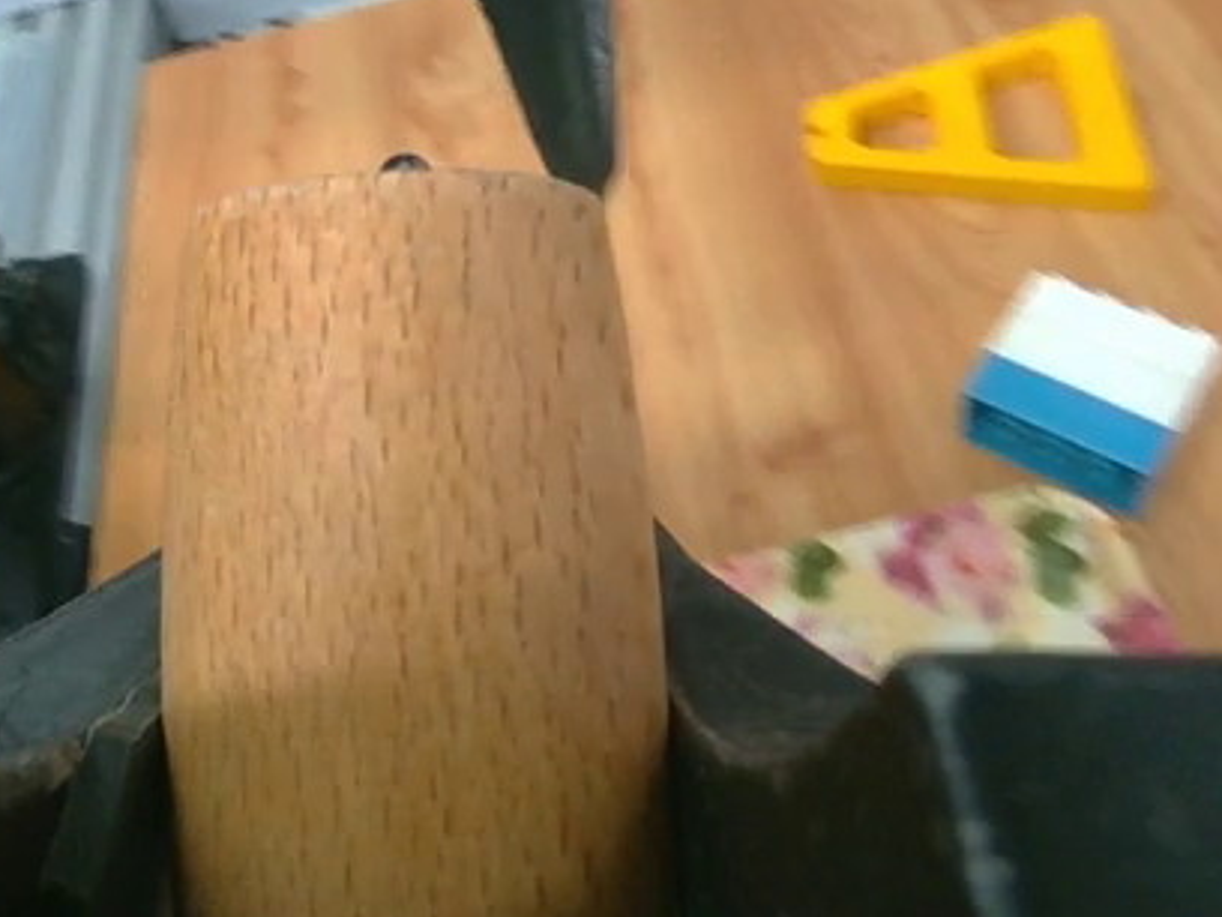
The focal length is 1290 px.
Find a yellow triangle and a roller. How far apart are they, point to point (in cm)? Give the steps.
Yellow triangle: pixel (1094, 181), depth ~ 49.4 cm
Roller: pixel (417, 660), depth ~ 7.4 cm
Offset across the image ~ 24.7 cm
Depth offset = 49.4 - 7.4 = 42.0 cm
Straight-line distance = sqrt(offset across the image**2 + depth offset**2) = sqrt(24.7**2 + 42.0**2) = 48.7 cm
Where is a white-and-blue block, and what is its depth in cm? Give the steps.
Location: (1094, 376)
Edge pixels: (1046, 478), (1127, 308)
Apparent size = sqrt((1127 - 1046)**2 + (478 - 308)**2) = 188 px
Actual size ~ 6.5 cm
Depth = focal length * actual size / apparent size = 1290 * 6.5 / 188 = 44.6 cm
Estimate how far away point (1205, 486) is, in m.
0.429
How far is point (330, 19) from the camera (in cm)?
68.9
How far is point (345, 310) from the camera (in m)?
0.080
